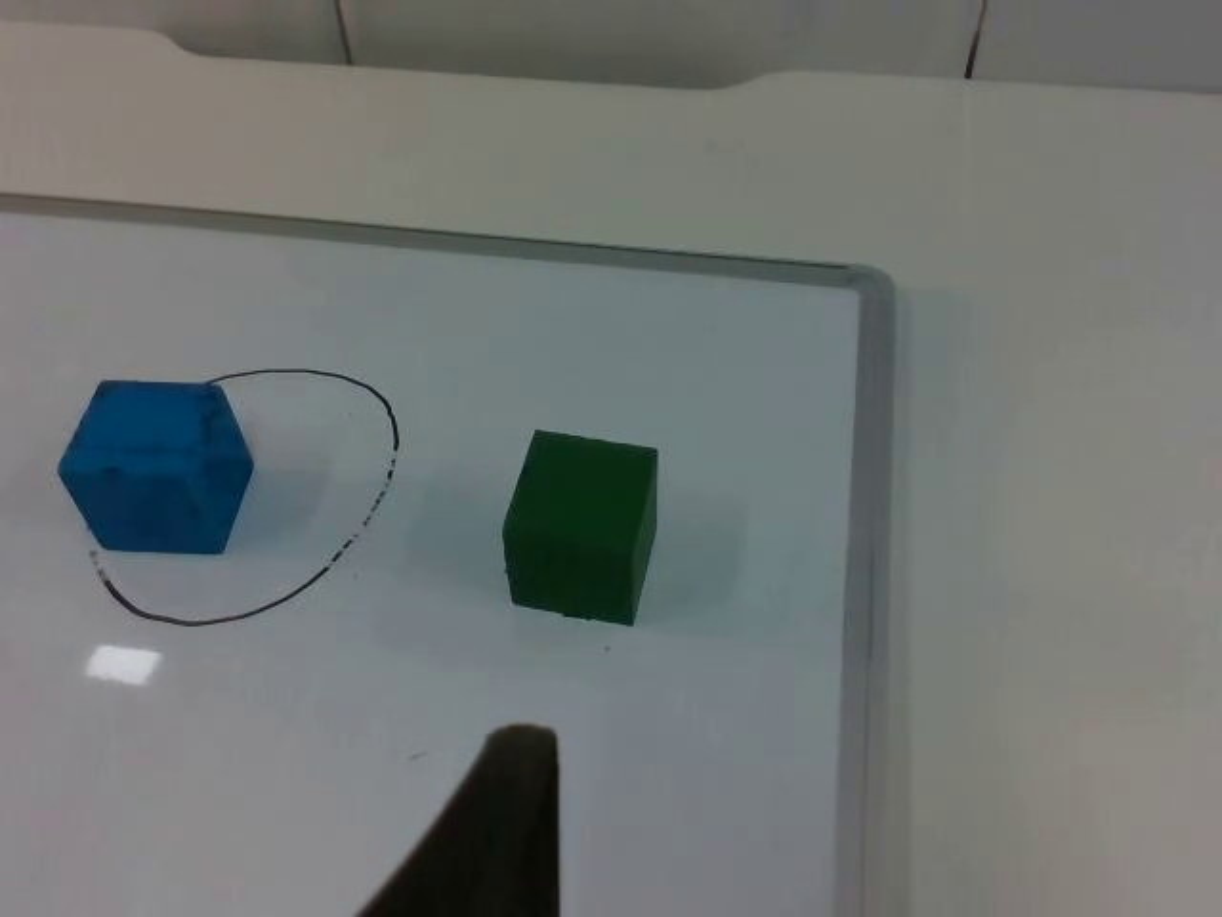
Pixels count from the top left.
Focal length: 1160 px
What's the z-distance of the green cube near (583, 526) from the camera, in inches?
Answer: It's 15.9 in away.
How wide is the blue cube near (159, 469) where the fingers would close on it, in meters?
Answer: roughly 0.076 m
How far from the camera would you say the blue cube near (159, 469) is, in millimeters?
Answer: Approximately 429 mm.
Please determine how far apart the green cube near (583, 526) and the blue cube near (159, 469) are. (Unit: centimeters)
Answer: They're about 15.9 cm apart.
